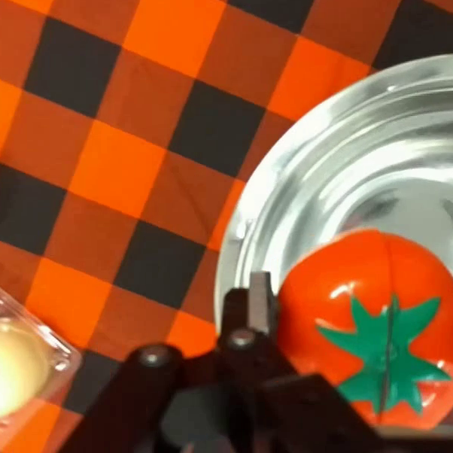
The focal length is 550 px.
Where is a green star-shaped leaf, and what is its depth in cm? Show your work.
Location: (378, 342)
Edges: (383, 309), (384, 410)
Span in the image = √((384 - 383)² + (410 - 309)²) = 101 px
Physical span ≈ 2.7 cm
Distance from the camera = focal length × physical span / span in the image = 550 × 2.7 / 101 = 14.7 cm
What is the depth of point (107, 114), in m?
0.289
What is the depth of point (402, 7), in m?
0.279
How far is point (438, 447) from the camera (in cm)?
9.5
